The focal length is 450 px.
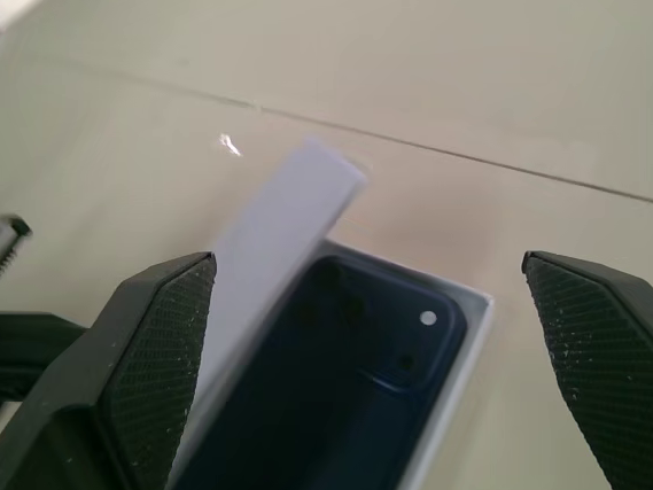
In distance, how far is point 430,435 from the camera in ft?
0.576

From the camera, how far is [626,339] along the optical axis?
6.8 centimetres

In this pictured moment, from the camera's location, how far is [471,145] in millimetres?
254

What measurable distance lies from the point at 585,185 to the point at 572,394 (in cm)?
16.9

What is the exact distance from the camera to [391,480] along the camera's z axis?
0.554 feet

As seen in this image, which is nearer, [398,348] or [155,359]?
[155,359]

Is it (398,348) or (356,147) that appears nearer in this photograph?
(398,348)

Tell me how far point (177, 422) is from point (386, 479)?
4.74 inches

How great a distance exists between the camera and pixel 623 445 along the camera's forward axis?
0.069m

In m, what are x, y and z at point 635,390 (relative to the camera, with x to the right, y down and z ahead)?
(0.046, 0.022, 0.066)

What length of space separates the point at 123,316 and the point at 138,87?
397mm

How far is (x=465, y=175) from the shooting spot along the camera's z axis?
24.3 cm

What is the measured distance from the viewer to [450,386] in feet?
0.604

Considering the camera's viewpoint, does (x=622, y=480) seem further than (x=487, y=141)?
No

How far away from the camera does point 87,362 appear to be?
0.199 ft

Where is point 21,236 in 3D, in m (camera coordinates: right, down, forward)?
(-0.135, -0.004, 0.200)

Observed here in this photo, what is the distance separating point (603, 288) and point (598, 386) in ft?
0.054
